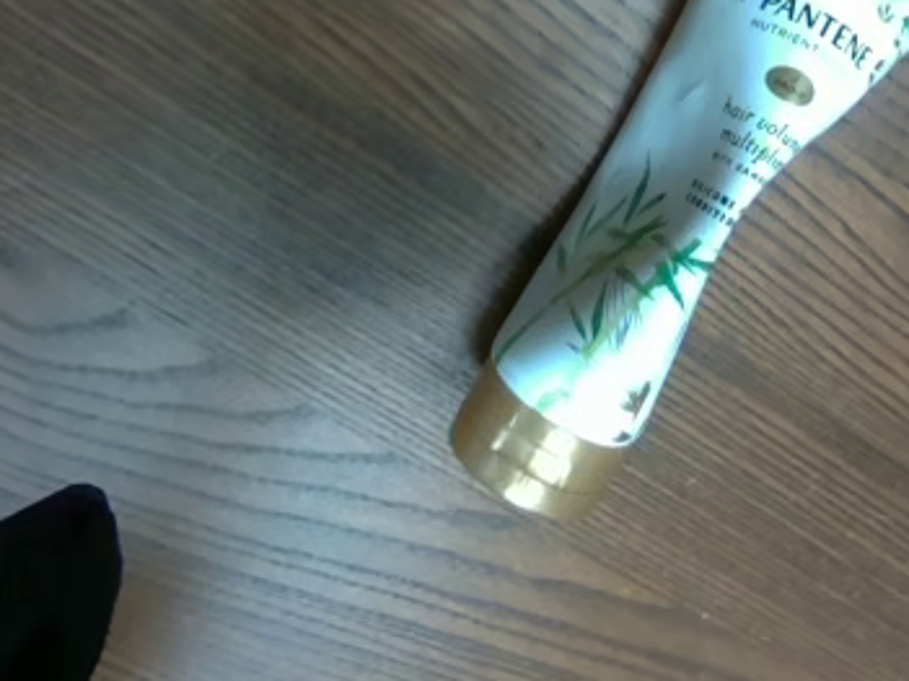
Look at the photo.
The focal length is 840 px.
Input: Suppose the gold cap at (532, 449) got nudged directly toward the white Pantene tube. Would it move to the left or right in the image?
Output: Right
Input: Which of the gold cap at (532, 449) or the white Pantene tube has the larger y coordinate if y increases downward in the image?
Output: The gold cap
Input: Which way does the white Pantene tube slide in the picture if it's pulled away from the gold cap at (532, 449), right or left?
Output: Right
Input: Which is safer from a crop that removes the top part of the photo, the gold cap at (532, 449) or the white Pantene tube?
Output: The gold cap
